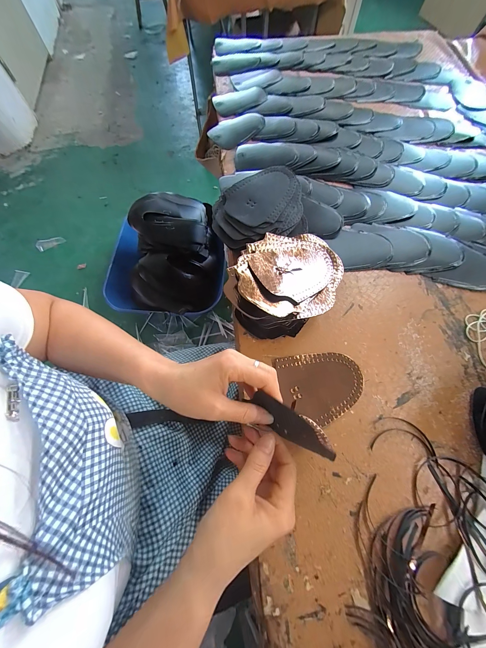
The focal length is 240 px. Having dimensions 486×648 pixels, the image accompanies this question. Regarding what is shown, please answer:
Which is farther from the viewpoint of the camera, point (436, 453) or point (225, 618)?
point (225, 618)

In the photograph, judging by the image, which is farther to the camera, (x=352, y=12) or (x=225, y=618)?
(x=352, y=12)

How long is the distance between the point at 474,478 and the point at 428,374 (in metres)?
0.128

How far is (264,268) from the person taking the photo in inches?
12.79

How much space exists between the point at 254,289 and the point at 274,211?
16.4cm

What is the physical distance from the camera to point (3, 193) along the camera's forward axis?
1.409 metres

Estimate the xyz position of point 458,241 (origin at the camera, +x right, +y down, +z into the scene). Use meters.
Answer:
(0.375, -0.144, 0.419)

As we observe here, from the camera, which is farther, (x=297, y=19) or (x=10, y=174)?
(x=10, y=174)

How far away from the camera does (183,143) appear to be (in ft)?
5.161

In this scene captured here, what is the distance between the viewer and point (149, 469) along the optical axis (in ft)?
1.085

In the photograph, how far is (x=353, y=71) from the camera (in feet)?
2.108

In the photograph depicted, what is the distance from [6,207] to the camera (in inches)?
53.91

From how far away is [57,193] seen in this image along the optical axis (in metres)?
1.459

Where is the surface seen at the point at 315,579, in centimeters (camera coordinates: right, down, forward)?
(7.9, 27.9, 26.2)

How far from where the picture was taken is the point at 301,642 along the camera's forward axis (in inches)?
9.60

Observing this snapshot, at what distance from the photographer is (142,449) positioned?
0.338 meters

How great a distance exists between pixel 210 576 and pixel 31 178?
2.119 m

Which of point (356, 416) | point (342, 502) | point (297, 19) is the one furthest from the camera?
point (297, 19)

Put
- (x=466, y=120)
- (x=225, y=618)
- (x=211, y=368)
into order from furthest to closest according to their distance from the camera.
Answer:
1. (x=225, y=618)
2. (x=466, y=120)
3. (x=211, y=368)

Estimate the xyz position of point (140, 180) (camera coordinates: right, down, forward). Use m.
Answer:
(-0.628, -0.874, 1.466)

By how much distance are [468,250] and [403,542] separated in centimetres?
44.4

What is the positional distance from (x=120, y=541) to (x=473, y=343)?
51.1 cm

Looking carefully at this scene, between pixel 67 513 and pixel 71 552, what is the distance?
2.6cm
